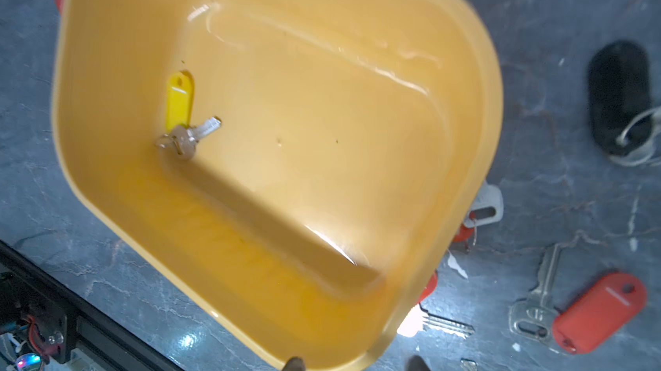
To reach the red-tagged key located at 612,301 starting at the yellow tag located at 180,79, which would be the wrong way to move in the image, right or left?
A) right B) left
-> B) left
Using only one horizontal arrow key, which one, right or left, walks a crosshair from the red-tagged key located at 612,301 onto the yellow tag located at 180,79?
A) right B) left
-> B) left
